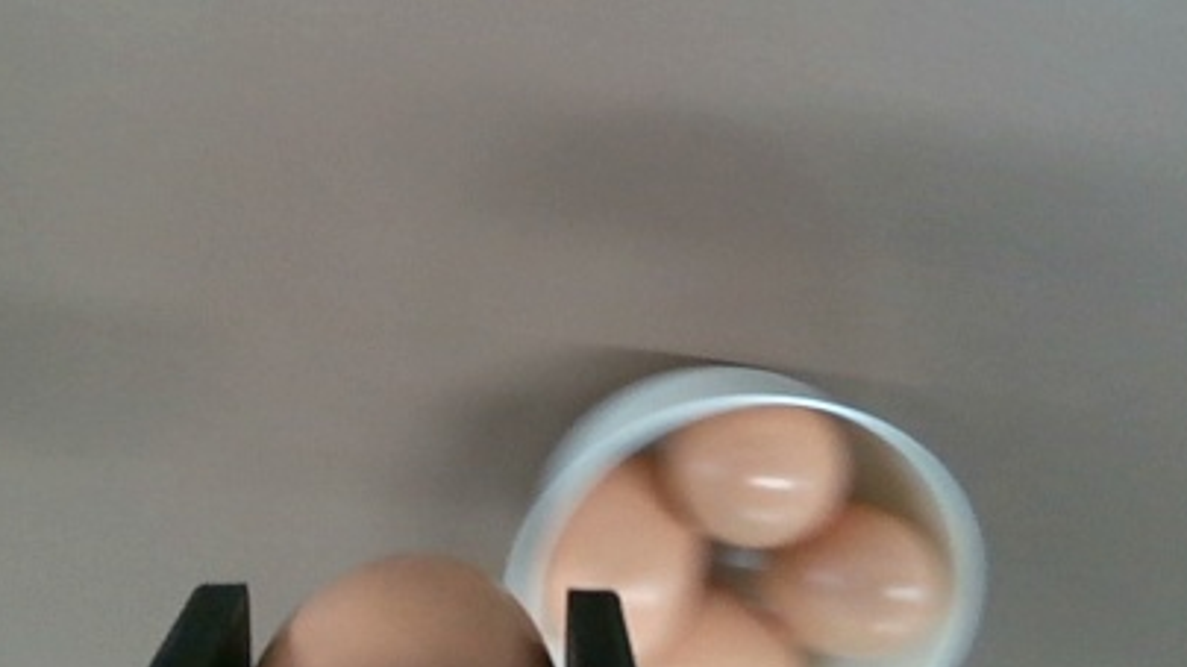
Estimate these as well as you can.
Estimate the distance between the camera and the orange-brown egg seen at [862, 592].
[1] 630 mm
[2] 287 mm
[3] 131 mm
Answer:
[2]
Test: the orange-brown egg seen at [862, 592] width greater than 20 mm?
[1] No
[2] Yes
Answer:
[2]
